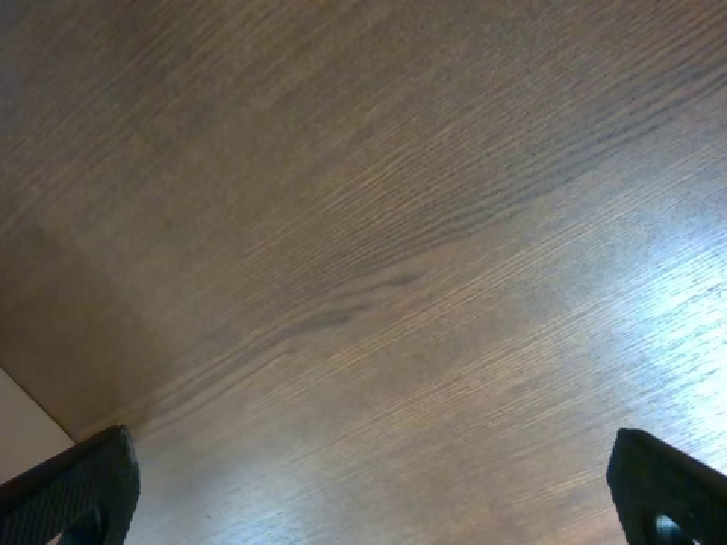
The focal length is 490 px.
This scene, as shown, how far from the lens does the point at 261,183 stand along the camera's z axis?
30.3cm

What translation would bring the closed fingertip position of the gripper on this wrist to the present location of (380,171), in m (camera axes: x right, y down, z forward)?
(0.008, -0.094, 0.196)

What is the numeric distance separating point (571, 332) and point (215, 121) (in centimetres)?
25.4

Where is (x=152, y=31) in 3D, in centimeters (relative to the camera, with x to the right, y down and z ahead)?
(-12.2, -14.0, 28.5)

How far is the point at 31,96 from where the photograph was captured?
30.7 cm

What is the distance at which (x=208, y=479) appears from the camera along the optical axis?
380mm

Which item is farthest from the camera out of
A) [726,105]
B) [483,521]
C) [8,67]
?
[483,521]

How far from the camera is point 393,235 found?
0.302m

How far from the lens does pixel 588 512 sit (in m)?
0.341

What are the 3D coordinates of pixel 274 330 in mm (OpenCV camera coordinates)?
(-59, 39, 333)

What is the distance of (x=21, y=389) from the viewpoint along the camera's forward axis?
37.9 cm

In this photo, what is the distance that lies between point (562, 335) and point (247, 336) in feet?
0.677

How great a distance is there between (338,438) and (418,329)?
10.4 cm

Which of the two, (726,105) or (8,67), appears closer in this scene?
(726,105)

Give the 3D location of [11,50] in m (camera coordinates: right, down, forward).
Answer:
(-0.213, -0.134, 0.301)

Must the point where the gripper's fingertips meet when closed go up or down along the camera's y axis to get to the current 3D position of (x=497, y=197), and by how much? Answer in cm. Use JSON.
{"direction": "up", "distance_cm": 7.8}

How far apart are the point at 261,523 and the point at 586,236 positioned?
320mm

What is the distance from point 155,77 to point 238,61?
0.173 ft

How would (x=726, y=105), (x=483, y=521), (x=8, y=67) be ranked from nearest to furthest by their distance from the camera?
(x=726, y=105) → (x=8, y=67) → (x=483, y=521)

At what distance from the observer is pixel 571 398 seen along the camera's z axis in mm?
317

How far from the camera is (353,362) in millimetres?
332

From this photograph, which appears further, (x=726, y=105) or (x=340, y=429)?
(x=340, y=429)

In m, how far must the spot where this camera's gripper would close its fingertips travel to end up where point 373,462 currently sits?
0.279

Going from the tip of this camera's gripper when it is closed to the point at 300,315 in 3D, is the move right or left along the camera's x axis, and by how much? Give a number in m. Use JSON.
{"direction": "left", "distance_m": 0.044}

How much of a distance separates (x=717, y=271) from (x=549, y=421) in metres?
0.138

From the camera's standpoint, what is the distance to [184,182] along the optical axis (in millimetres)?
310

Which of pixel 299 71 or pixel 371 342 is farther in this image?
pixel 371 342
